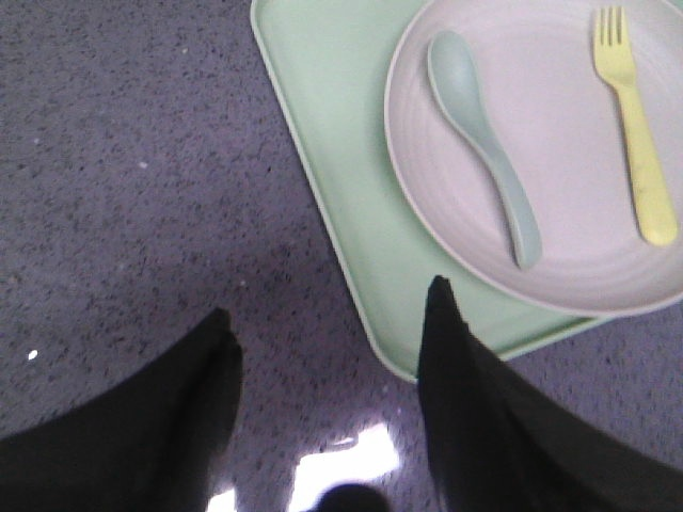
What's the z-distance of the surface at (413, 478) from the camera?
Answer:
27.6 centimetres.
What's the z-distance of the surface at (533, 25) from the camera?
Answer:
34.8 centimetres.
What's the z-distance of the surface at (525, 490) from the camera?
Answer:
7.2 centimetres.
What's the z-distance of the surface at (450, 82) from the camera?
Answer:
31.8 centimetres.
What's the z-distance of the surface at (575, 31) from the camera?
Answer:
35.1 centimetres.
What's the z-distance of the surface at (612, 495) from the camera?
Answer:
6.0 centimetres.
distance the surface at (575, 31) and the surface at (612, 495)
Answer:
35.7 centimetres.
